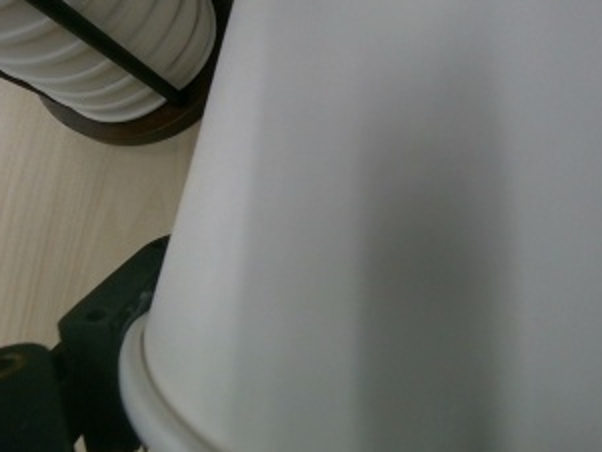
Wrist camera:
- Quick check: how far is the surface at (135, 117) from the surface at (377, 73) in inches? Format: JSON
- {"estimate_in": 6.7}
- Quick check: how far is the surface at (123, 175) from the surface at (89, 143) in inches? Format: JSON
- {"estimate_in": 1.0}
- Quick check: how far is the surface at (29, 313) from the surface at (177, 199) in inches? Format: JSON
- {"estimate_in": 3.5}
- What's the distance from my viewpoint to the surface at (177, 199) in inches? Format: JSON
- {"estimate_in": 8.3}
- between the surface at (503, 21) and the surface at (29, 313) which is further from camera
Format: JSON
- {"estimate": "surface at (29, 313)"}
